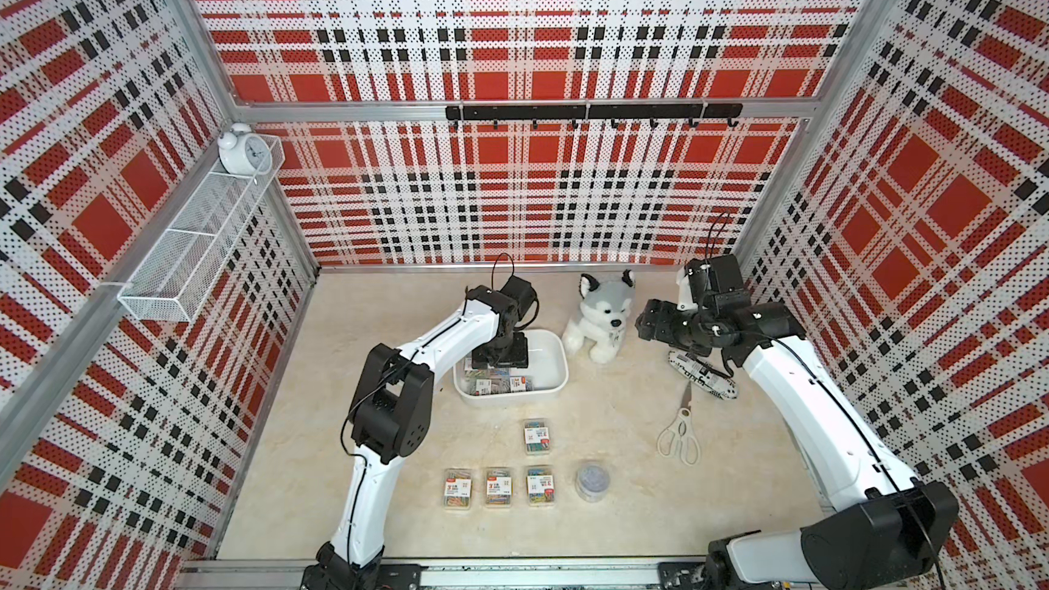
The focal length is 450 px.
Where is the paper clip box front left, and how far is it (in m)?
(499, 481), 0.847 m
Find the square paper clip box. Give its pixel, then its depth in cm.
(540, 482), 84.4 cm
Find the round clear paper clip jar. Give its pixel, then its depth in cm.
(591, 481), 84.2 cm
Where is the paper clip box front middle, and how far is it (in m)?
(459, 481), 0.843 m
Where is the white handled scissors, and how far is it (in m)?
(682, 434), 0.923 m
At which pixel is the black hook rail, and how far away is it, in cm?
(613, 114), 91.2 cm
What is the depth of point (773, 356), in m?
0.501
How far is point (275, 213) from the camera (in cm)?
108.4
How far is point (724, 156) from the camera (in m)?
1.028
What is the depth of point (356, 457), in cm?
59.7
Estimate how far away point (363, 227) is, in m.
1.186
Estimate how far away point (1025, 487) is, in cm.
57.8
